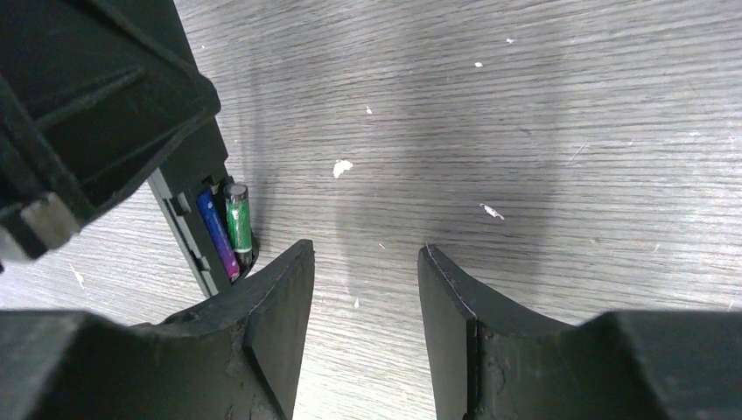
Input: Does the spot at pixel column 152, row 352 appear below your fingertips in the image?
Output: yes
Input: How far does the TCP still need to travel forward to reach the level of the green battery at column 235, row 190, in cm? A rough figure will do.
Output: 3 centimeters
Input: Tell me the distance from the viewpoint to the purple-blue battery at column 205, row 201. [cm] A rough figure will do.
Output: 16 centimeters
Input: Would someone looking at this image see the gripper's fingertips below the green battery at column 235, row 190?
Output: yes
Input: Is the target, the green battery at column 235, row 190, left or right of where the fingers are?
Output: left
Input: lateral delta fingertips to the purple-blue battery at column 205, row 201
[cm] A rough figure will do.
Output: left by 7 centimeters
